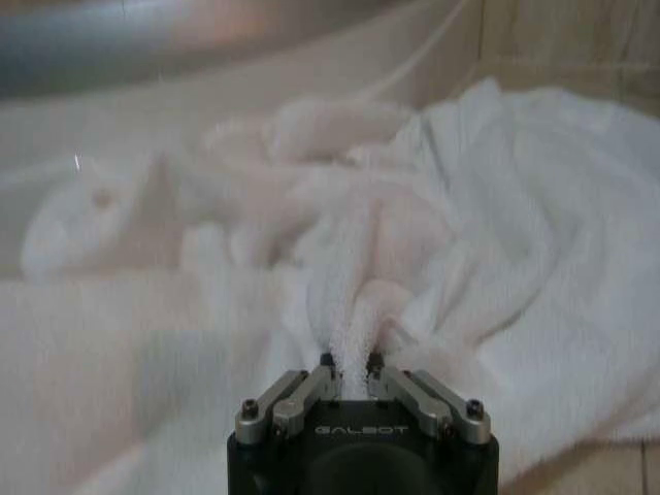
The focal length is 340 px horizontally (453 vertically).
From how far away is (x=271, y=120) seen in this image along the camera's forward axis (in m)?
0.33

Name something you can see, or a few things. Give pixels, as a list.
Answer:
- towel [433,238]
